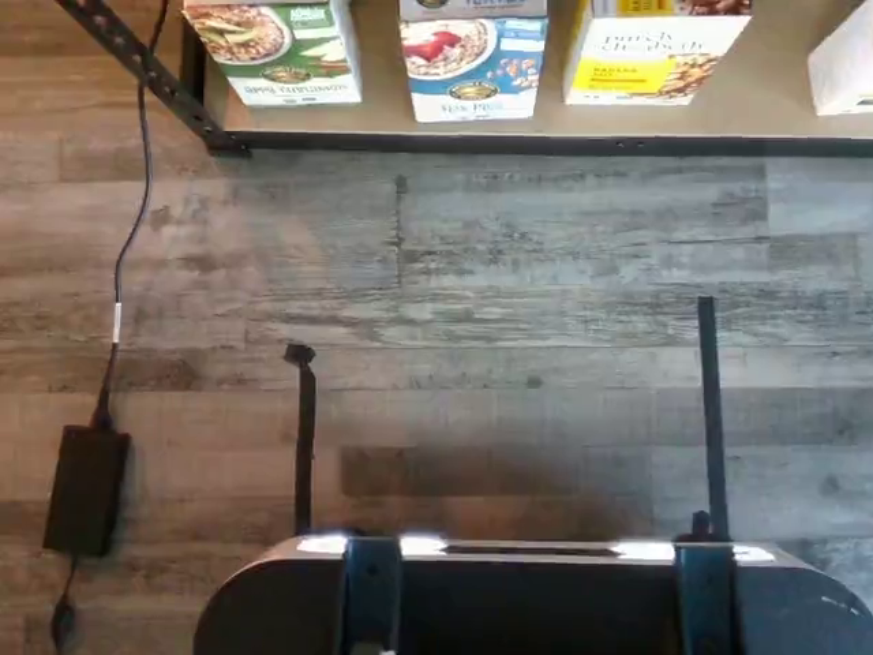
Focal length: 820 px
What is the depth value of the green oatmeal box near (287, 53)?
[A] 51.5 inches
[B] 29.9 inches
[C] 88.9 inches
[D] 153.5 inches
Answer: B
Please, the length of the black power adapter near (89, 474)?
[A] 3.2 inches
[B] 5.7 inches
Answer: B
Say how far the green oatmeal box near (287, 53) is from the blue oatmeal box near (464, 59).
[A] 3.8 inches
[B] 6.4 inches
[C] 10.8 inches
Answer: B
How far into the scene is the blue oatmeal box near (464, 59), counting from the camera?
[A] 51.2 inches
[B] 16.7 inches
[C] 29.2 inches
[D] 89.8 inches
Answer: C
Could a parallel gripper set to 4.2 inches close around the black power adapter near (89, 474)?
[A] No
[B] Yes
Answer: B
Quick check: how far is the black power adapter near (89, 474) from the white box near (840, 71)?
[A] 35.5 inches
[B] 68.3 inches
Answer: A
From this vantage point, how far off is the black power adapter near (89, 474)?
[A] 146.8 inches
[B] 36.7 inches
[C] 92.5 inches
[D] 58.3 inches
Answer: B
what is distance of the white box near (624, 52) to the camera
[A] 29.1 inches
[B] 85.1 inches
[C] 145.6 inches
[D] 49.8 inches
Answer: A
